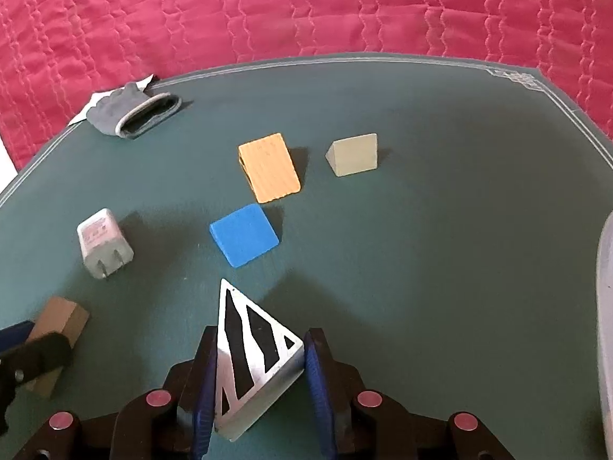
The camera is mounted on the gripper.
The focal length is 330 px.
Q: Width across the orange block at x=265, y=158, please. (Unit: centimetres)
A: That'd be about 3.1 centimeters.
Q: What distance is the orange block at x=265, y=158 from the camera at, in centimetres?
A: Depth: 20.6 centimeters.
